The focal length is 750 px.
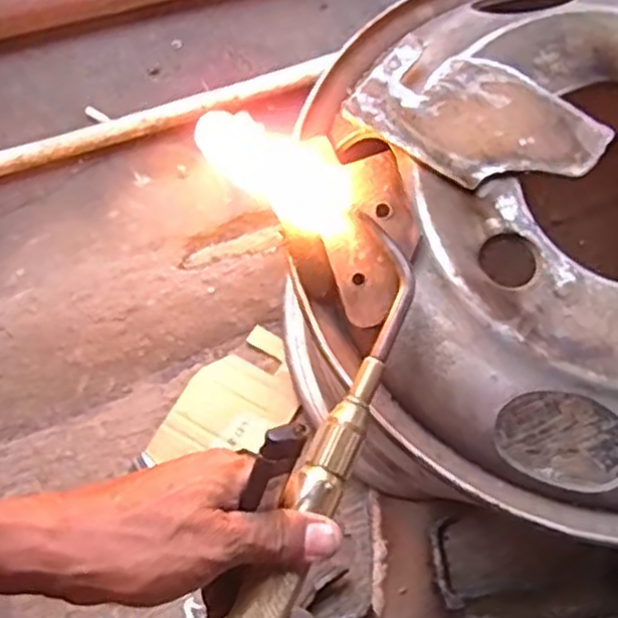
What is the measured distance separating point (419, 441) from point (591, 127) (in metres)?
0.23

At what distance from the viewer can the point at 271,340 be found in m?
0.66

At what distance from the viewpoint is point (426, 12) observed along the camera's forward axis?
1.882 feet

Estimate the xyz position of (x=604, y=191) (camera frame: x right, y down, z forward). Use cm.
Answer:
(28.1, -10.9, 71.2)

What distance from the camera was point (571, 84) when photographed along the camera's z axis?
50.2 centimetres

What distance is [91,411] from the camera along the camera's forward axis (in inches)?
25.03

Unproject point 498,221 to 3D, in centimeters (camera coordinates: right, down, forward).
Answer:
(11.5, -5.1, 45.1)

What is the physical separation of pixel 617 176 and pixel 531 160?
299mm

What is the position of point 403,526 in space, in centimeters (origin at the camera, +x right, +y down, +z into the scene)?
(7.5, 17.2, 57.7)

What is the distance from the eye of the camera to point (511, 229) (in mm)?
449

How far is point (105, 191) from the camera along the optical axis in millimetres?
715

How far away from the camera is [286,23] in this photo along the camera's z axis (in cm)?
82.2

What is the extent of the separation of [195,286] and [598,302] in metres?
0.36

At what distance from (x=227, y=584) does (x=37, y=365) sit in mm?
341

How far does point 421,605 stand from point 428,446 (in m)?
0.18

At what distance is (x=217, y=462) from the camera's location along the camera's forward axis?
1.154 ft

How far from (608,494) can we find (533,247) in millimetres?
150

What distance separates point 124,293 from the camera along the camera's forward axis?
0.66m
